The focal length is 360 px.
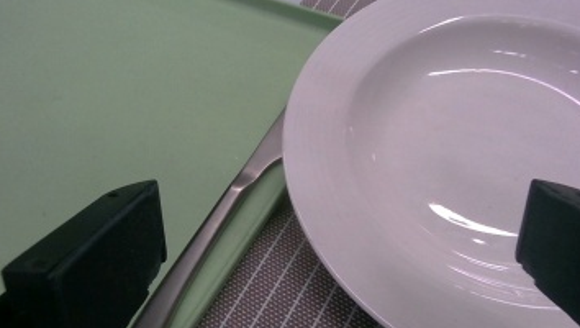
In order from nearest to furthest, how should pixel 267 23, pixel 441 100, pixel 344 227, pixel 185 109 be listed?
1. pixel 344 227
2. pixel 441 100
3. pixel 185 109
4. pixel 267 23

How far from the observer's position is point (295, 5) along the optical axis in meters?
0.256

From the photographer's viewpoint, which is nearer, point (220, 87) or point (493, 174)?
point (493, 174)

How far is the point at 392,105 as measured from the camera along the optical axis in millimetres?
200

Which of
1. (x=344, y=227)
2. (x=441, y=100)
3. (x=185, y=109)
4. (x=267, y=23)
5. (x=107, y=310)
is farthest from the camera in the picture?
(x=267, y=23)

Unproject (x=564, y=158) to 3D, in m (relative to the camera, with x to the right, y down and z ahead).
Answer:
(0.139, -0.003, 0.173)

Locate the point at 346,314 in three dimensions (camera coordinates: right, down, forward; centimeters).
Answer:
(2.6, 7.0, 16.3)

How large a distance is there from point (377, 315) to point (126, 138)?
0.189 m

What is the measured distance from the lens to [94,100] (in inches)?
10.09

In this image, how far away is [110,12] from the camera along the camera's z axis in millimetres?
304

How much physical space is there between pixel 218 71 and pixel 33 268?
0.690 ft

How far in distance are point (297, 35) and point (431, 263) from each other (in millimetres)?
180

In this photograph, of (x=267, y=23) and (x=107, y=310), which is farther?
(x=267, y=23)

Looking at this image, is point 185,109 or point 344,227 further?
point 185,109

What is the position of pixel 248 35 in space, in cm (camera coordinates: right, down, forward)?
(-3.0, -9.4, 26.4)

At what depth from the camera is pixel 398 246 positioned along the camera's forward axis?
0.485 ft

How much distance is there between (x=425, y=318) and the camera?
0.419 ft

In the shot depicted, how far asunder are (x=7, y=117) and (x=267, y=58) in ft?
0.629

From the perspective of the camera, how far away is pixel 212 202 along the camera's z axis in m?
0.203

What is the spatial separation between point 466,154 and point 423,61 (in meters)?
0.061

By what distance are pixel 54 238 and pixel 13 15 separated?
358 mm

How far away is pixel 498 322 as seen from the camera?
126 millimetres

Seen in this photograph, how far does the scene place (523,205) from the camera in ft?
0.544
